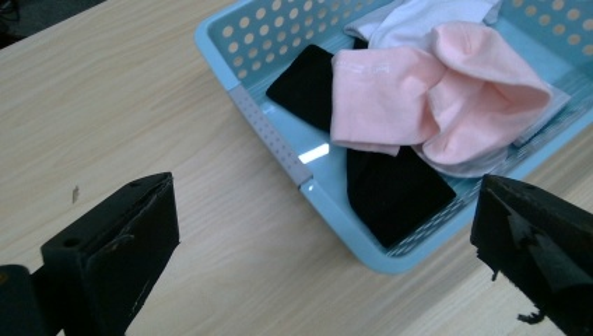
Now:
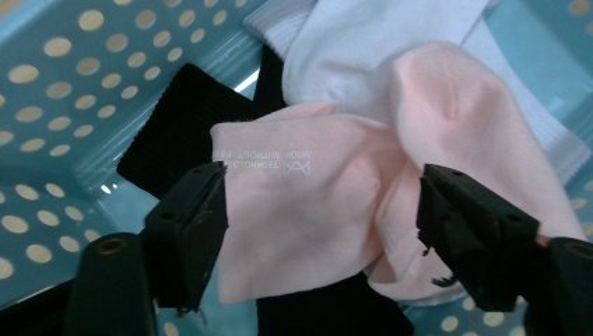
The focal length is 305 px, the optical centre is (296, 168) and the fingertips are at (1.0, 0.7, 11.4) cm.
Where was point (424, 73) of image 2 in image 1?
[450, 30]
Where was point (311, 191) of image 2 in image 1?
[389, 80]
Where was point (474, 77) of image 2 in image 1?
[478, 30]
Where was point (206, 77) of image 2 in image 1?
[323, 50]
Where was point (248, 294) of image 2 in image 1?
[349, 138]
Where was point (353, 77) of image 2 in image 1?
[409, 42]
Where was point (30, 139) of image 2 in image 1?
[239, 57]
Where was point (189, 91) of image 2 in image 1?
[312, 56]
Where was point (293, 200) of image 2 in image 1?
[378, 85]
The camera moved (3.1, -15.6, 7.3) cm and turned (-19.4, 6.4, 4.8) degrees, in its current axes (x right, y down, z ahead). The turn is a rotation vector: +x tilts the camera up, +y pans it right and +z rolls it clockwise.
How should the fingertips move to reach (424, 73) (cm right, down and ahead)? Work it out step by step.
Match in image 1: (450, 30)
Lens distortion: small
Corrected for the turn = (450, 30) rotated by (19.4, -6.4, -4.8) degrees = (423, -126)
Shift in y = -126 - 73 = -199 px
Pixels from centre = -126 - 168 = -294 px
Depth = (focal length · move down - pixels from centre · move ahead) / shift = (305 · (-15.6) - (-294) · 7.3) / (-199) = (-4758 - (-2146.2)) / (-199) = -2611.8 / (-199) = 13.1 cm
Right of the camera = (x - centre x) · depth / focal length = (424 - 296) · 13.1 / 305 = 5.5 cm
Down from the camera = (y - centre y) · depth / focal length = (73 - 168) · 13.1 / 305 = -4.1 cm
From the fingertips = (right, down, depth) - fingertips = (5.5, -4.1, 13.1) - (1.0, 0.7, 11.4) = (4.5, -4.8, 1.7) cm
Would the fingertips close on that exact spot? no
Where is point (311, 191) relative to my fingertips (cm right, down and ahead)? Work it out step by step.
Match in image 1: (389, 80)
Lens distortion: small
Corrected for the turn = (389, 80) rotated by (19.4, -6.4, -4.8) degrees = (352, -52)
Shift in y = -52 - 191 = -243 px
Pixels from centre = -52 - 168 = -220 px
Depth = (focal length · move down - pixels from centre · move ahead) / shift = (305 · (-15.6) - (-220) · 7.3) / (-243) = (-4758 - (-1606)) / (-243) = -3152 / (-243) = 13.0 cm
Right of the camera = (x - centre x) · depth / focal length = (311 - 296) · 13.0 / 305 = 0.6 cm
Down from the camera = (y - centre y) · depth / focal length = (191 - 168) · 13.0 / 305 = 1.0 cm
From the fingertips = (right, down, depth) - fingertips = (0.6, 1.0, 13.0) - (1.0, 0.7, 11.4) = (-0.4, 0.3, 1.6) cm
Would the fingertips close on that exact spot? maybe
